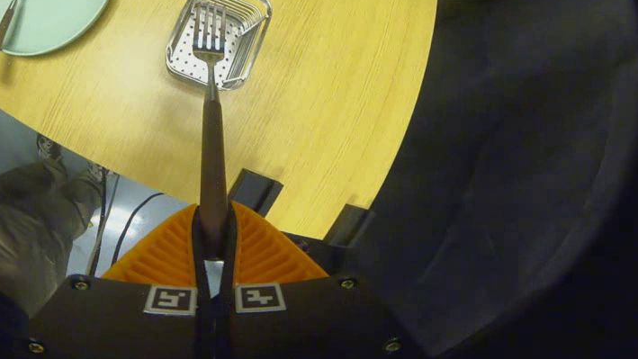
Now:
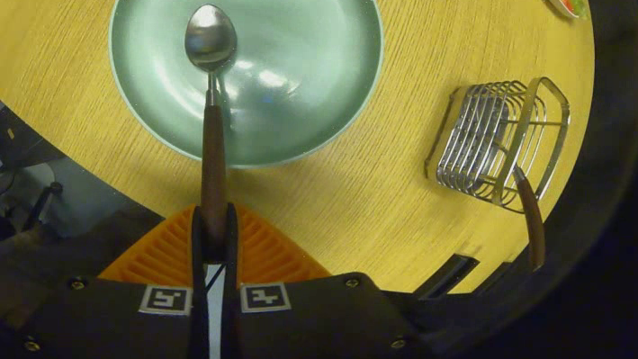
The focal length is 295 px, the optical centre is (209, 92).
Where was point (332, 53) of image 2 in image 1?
out of view
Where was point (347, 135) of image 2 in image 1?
[96, 42]
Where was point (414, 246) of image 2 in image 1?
[170, 135]
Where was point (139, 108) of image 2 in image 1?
out of view
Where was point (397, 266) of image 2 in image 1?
[159, 154]
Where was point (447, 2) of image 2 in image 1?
out of view
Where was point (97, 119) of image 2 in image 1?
out of view
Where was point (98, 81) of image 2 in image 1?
out of view
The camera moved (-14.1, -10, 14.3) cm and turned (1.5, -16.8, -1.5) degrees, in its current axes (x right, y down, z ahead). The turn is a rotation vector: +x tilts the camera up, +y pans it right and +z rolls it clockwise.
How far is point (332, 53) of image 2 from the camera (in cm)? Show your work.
Match in image 1: out of view, so can't triangulate
Depth by eye ≈ 21.3 cm
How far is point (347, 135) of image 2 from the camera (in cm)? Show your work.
Match in image 1: (96, 42)
Lens distortion: too large to triangulate
Depth by eye ≈ 21.2 cm
